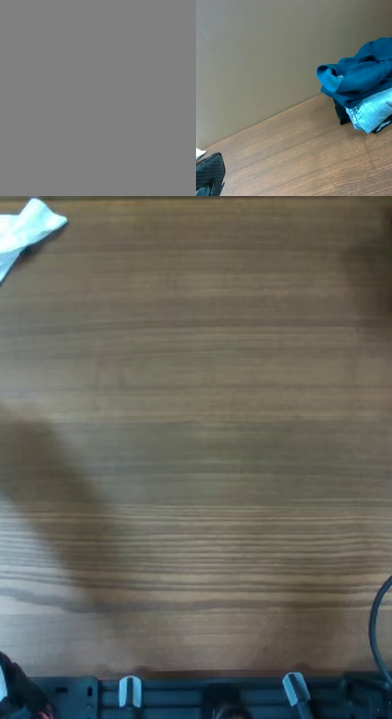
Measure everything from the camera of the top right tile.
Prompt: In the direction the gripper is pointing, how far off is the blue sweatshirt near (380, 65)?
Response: around 29.2cm

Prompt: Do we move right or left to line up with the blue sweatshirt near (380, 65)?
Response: right

